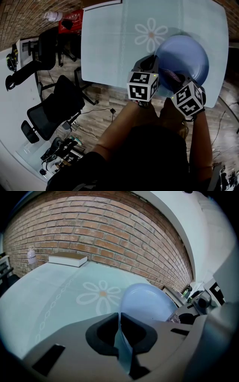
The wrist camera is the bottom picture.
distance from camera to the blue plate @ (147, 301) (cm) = 18.2
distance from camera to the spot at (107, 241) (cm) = 34.2
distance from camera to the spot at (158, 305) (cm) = 17.7
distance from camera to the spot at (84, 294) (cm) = 14.6
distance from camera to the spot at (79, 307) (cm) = 11.0
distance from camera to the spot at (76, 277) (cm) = 19.1
